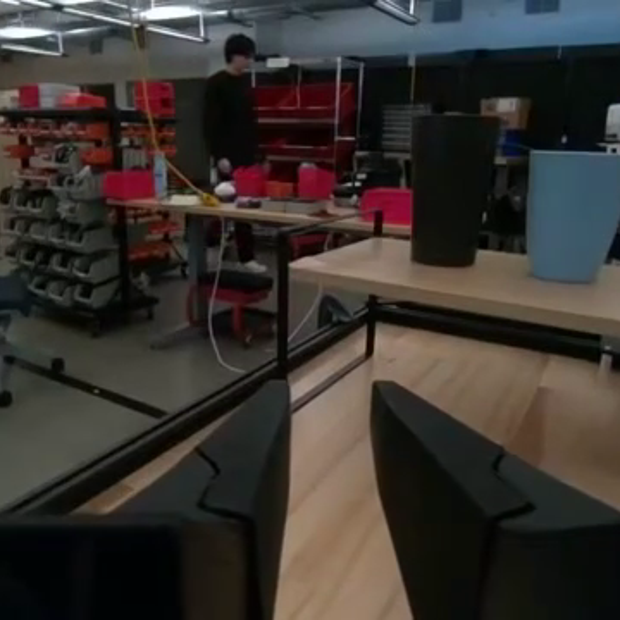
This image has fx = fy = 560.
Operator: Break down the path from the hand to the black cylindrical cup at (455, 138) into its three gripper-frame parts.
A. 13cm left; 4cm down; 39cm forward
B. 13cm right; 4cm up; 39cm forward
C. 13cm left; 4cm up; 39cm forward
D. 13cm right; 4cm down; 39cm forward
Robot: B.
Operator: What forward advance puts the fingertips level with the light-blue cup at (579, 179)?
A. 21cm
B. 35cm
C. 59cm
Robot: B.
Operator: Which way should you move, and how far in each direction, so you point directly at the light-blue cup at (579, 179)?
A. 22cm left; 1cm up
B. 22cm right; 1cm up
Robot: B.
